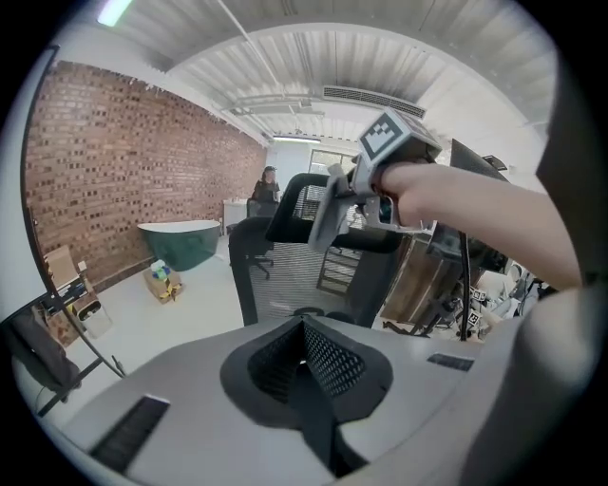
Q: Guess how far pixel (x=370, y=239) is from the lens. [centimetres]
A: 33.7 cm
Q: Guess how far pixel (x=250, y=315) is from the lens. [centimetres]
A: 35.0 cm
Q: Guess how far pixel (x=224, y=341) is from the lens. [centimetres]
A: 6.4 cm
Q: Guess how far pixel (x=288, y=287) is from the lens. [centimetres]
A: 35.3 cm
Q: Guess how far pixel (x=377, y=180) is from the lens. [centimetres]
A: 16.5 cm
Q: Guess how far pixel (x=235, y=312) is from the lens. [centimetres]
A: 115.1 cm
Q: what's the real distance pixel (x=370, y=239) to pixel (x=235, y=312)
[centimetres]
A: 131.6 cm
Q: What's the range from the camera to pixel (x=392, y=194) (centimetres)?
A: 16.1 cm
